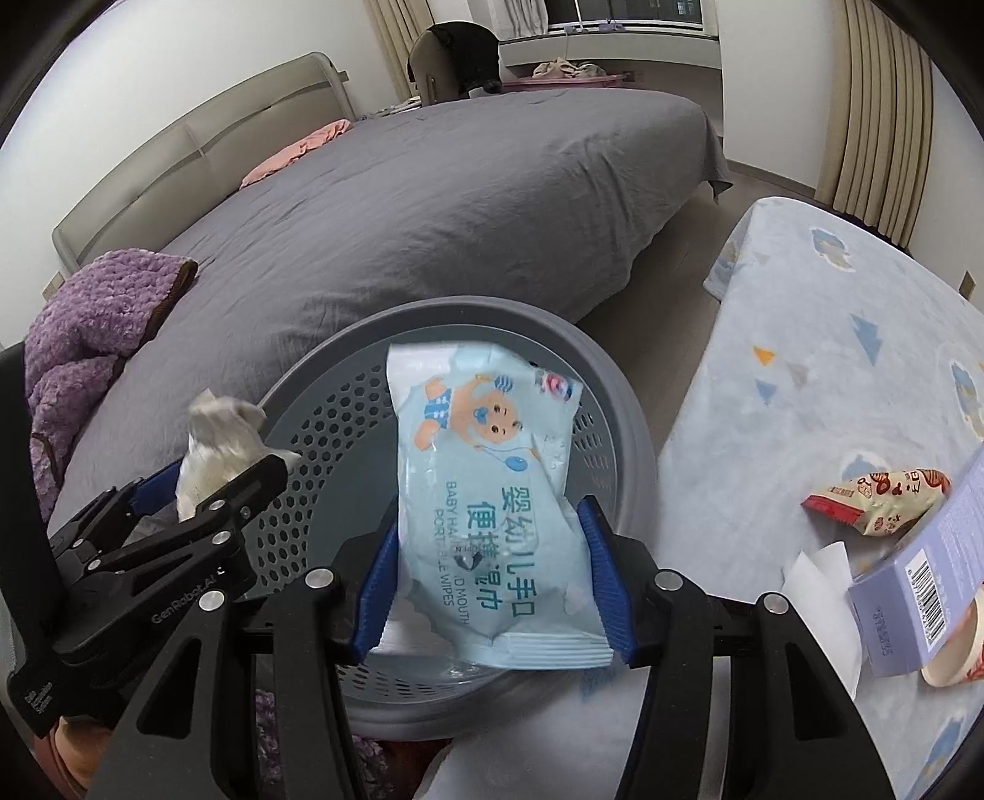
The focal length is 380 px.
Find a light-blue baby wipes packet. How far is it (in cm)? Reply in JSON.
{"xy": [493, 548], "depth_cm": 9.5}
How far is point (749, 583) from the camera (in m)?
0.127
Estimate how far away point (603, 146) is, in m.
0.469
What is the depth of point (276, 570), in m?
0.217
